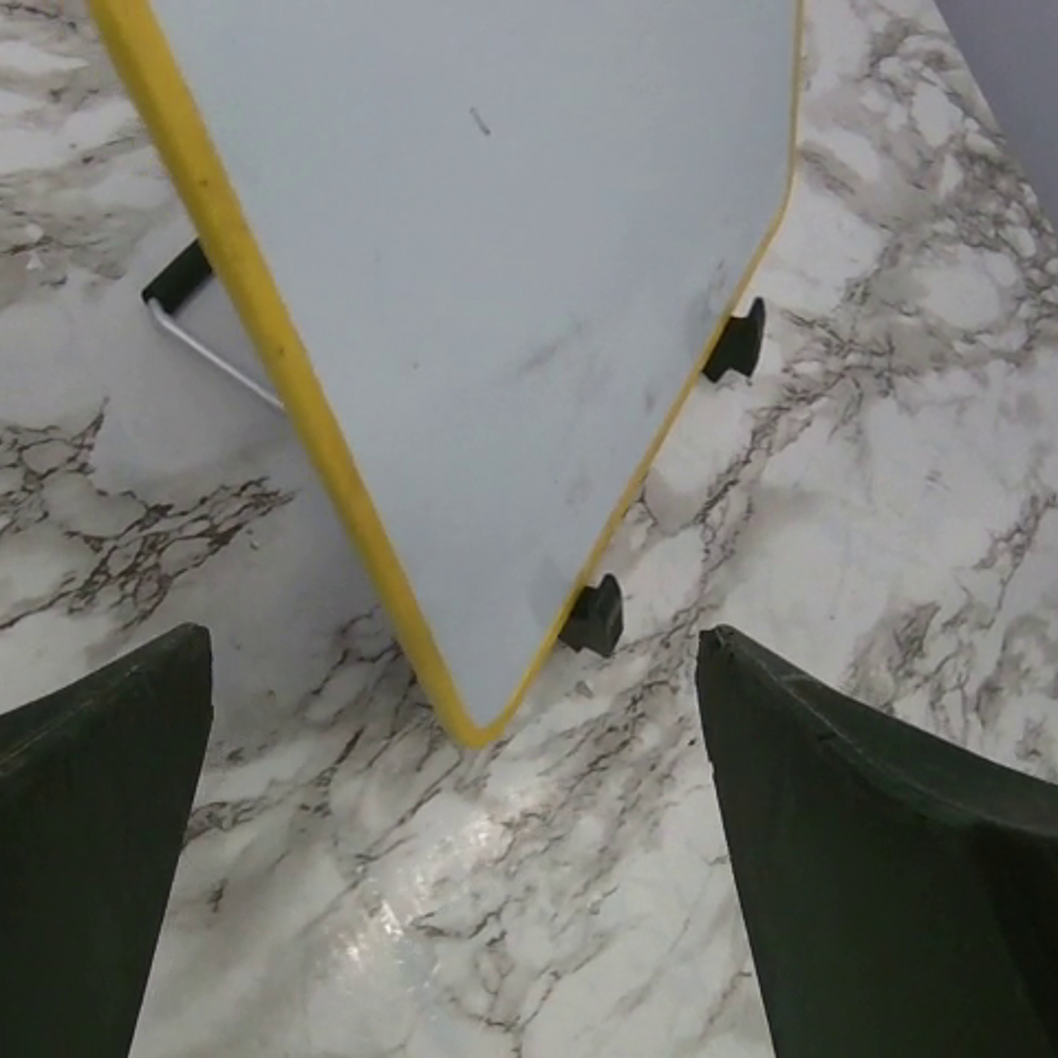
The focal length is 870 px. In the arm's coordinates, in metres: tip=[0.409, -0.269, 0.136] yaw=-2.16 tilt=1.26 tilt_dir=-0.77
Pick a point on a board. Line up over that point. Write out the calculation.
Board: at (483, 221)
Spot straight below the gripper: (278, 723)
Error right in the picture: about 0.001 m
Error up in the picture: about 0.085 m
Picture right, in the arm's axes = (cos(yaw), sin(yaw)) = (cos(-2.16), sin(-2.16)) = (-0.556, -0.831)
Picture up, in the arm's axes = (-sin(yaw), cos(yaw)) = (0.831, -0.556)
Move = error right * picture right + error up * picture up = 0.001 * (-0.556, -0.831) + 0.085 * (0.831, -0.556) = (0.070, -0.048) m
New position = tip + move = (0.409, -0.269) + (0.070, -0.048) = (0.479, -0.317) m
Length of the move = sqrt(0.070^2 + (-0.048)^2) = 0.085 m
Lined up before moving (within 0.02 m)? 0.085 >= 0.02, so no
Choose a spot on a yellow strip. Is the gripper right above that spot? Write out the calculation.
Yellow strip: at (230, 236)
Spot straight below the gripper: (278, 723)
Error right in the picture: about -0.049 m
Error up in the picture: about 0.047 m
Picture right, in the arm's axes = (cos(yaw), sin(yaw)) = (cos(-2.16), sin(-2.16)) = (-0.556, -0.831)
Picture up, in the arm's axes = (-sin(yaw), cos(yaw)) = (0.831, -0.556)
Move = error right * picture right + error up * picture up = -0.049 * (-0.556, -0.831) + 0.047 * (0.831, -0.556) = (0.066, 0.015) m
New position = tip + move = (0.409, -0.269) + (0.066, 0.015) = (0.475, -0.254) m
Length of the move = sqrt(0.066^2 + 0.015^2) = 0.068 m
Lined up (within 0.02 m)? 0.068 >= 0.02, so no
